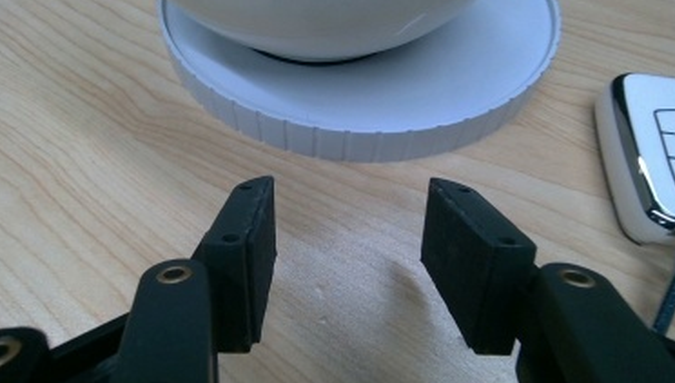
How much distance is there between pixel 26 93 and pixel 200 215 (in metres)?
0.09

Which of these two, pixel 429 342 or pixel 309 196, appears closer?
pixel 429 342

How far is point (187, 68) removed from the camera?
13.8cm

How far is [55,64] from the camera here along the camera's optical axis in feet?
0.52

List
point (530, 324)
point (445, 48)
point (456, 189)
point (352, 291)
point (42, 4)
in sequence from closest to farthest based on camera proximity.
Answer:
point (530, 324) < point (456, 189) < point (352, 291) < point (445, 48) < point (42, 4)

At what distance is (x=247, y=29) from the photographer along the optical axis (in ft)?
0.35

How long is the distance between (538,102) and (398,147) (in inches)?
2.62

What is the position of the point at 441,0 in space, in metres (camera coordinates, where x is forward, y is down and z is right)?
(0.109, -0.052, 0.028)

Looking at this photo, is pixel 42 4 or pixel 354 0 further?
pixel 42 4

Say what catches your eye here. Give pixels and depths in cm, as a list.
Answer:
- bowl (325, 6): 9.8 cm

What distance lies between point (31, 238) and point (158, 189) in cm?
4.0

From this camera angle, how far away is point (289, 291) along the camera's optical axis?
0.11 meters

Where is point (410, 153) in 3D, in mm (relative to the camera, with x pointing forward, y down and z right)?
(137, -13, 25)

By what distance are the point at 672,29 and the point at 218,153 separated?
8.30 inches

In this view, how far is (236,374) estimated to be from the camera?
0.10 m

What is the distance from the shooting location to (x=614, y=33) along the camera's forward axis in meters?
0.18

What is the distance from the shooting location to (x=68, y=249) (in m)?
0.12

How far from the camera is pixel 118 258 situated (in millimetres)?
115
